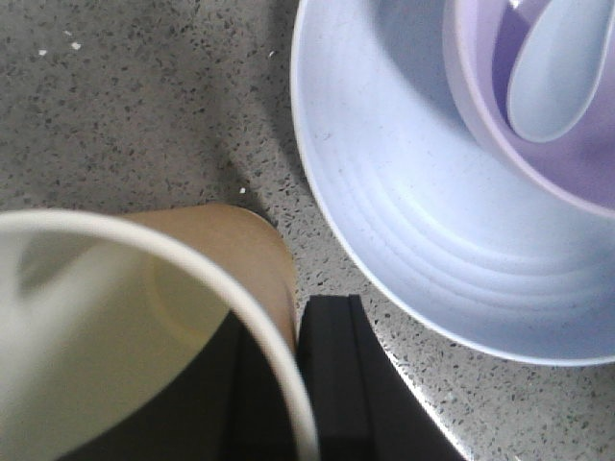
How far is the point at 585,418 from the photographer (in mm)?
227

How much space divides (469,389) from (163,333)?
14.4 centimetres

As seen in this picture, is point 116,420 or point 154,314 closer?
point 116,420

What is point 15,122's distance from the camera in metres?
0.21

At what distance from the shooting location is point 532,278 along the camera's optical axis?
208 mm

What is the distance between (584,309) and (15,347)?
208mm

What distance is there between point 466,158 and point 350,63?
0.215 ft

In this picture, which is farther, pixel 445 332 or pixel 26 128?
pixel 26 128

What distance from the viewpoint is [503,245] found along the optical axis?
21.0 centimetres

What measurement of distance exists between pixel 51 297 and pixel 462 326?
14.8 centimetres

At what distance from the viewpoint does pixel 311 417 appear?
7.0 centimetres

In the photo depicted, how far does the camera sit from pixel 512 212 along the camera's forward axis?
0.21 m

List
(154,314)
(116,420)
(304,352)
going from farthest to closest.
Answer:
(154,314) > (116,420) > (304,352)

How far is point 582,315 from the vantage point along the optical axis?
0.656 feet

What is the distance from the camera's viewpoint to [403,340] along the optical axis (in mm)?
221

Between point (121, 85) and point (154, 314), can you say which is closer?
point (154, 314)

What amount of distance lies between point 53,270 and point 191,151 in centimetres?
9.2

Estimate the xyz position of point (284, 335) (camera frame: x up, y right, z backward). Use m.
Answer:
(-0.021, -0.002, -0.081)

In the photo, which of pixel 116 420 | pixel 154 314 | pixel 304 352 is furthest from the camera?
pixel 154 314

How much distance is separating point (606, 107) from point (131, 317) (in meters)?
0.20

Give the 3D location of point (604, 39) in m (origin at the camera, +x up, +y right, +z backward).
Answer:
(0.065, 0.116, -0.180)

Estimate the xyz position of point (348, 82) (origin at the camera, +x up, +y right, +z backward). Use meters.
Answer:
(0.054, 0.022, -0.199)

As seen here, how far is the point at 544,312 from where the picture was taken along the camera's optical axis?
0.20 meters
